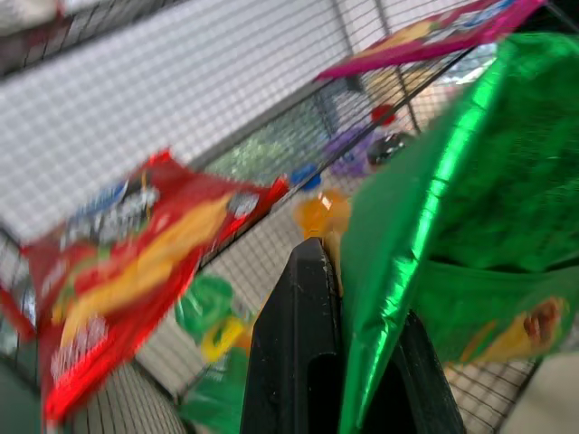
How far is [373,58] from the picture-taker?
370 mm

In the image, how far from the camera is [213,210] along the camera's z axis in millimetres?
208

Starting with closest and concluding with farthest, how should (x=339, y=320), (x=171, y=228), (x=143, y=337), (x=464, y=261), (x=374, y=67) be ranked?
(x=339, y=320)
(x=464, y=261)
(x=143, y=337)
(x=171, y=228)
(x=374, y=67)

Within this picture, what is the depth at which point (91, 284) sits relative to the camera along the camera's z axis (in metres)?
0.192

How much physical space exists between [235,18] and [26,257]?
46.8 cm

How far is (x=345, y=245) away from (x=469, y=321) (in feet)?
0.191

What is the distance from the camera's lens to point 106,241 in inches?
9.02

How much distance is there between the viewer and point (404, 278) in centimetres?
6.0

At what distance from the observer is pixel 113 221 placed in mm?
248

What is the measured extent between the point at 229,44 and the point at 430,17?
1.020 feet

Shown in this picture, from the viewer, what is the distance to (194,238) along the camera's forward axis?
0.628ft

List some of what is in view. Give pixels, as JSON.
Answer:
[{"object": "foil", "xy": [471, 181]}]

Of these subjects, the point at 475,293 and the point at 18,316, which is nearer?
the point at 475,293

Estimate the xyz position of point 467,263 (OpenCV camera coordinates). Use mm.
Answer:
(45, 11, 90)

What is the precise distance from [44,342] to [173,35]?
0.477 meters

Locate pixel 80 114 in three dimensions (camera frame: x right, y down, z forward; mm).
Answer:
(-290, -144, 490)

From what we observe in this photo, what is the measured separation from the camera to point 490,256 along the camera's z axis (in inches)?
3.52

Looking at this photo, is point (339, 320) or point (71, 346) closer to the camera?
point (339, 320)
